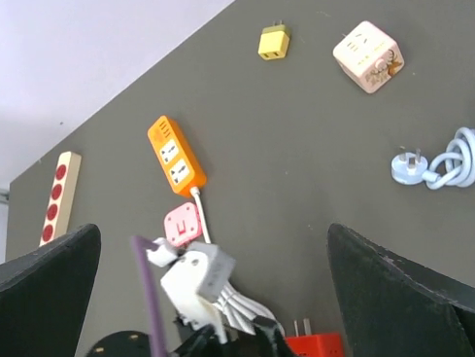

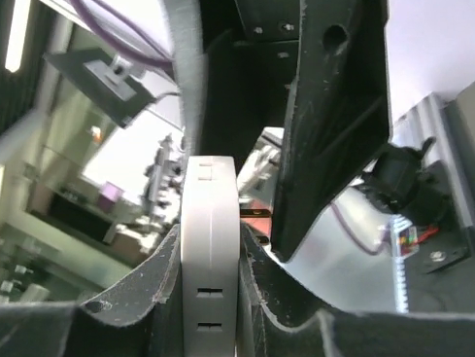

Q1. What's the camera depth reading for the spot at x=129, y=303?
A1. 74 mm

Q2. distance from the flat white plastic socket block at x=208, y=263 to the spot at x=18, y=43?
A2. 4275 mm

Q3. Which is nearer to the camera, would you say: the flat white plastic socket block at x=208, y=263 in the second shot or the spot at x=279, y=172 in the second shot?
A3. the flat white plastic socket block at x=208, y=263 in the second shot

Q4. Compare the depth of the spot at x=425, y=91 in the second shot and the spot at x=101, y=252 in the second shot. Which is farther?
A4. the spot at x=101, y=252 in the second shot

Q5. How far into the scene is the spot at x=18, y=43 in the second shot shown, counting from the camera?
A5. 3568 mm

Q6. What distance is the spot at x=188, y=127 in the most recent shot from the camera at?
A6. 161 mm

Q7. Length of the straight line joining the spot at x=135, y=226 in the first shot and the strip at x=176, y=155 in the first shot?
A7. 158 mm

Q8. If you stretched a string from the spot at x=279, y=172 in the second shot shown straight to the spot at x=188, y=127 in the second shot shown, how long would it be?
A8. 45 mm

